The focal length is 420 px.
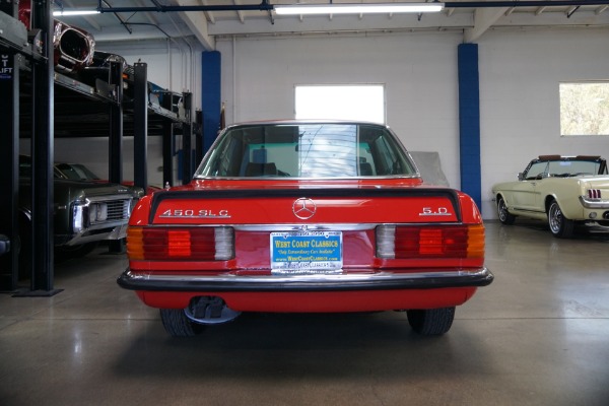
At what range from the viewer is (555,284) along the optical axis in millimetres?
3818

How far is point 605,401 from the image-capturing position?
1.77 metres

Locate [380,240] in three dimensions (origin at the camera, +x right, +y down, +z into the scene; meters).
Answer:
(0.34, 0.17, 1.90)

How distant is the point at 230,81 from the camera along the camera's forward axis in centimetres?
1086

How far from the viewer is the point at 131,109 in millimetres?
6012

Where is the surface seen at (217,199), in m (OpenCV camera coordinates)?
(-0.40, -0.02, 1.94)

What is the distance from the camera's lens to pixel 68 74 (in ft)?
15.1

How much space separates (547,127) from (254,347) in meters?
10.7

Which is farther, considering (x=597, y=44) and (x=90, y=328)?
(x=597, y=44)

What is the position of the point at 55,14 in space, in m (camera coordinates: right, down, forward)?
(-4.99, -3.77, 8.42)

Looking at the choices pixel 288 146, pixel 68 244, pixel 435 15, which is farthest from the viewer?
pixel 435 15

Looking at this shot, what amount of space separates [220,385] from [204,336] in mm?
680

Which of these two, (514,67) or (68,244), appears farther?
(514,67)

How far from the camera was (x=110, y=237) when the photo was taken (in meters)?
4.56

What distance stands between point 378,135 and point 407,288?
129 centimetres

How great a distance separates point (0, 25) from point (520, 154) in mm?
10705

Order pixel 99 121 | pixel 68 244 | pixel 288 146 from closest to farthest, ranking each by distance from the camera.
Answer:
pixel 288 146 → pixel 68 244 → pixel 99 121

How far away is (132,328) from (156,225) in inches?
46.6

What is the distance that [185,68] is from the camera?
10.9 meters

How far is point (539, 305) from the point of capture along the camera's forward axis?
3199 millimetres

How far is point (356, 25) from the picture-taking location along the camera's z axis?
1026 cm

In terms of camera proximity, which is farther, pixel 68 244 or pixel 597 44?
pixel 597 44

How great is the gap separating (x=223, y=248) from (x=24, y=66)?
301 cm
